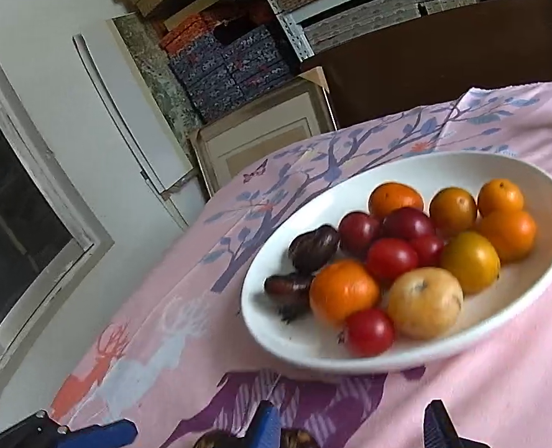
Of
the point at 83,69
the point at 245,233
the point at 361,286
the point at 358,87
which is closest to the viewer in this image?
the point at 361,286

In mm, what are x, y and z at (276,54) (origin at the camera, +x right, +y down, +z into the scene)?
(-27, -664, 1399)

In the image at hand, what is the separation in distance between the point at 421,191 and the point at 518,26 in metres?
0.922

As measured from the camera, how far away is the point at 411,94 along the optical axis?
113.8 cm

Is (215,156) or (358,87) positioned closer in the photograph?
(358,87)

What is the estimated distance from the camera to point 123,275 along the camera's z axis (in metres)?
1.392

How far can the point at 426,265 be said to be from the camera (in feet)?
0.751

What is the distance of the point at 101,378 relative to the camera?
398 mm

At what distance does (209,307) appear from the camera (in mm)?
399

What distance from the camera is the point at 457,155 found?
1.103 feet

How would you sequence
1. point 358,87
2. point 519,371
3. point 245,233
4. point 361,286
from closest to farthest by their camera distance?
point 519,371 → point 361,286 → point 245,233 → point 358,87

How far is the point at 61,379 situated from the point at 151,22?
1510mm

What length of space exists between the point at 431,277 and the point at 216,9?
5.646ft

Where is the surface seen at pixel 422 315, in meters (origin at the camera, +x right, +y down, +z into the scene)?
(0.079, 0.049, 0.192)

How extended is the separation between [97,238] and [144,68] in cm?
75.5

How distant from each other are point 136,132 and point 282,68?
0.634 meters

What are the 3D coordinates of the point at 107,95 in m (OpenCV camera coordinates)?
(-0.703, -0.557, 1.418)

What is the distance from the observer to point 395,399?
0.624 ft

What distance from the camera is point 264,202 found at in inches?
23.02

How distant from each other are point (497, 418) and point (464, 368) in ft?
0.126

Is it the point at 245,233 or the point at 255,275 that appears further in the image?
the point at 245,233

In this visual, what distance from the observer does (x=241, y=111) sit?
1.469m

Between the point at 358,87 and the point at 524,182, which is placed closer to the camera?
the point at 524,182
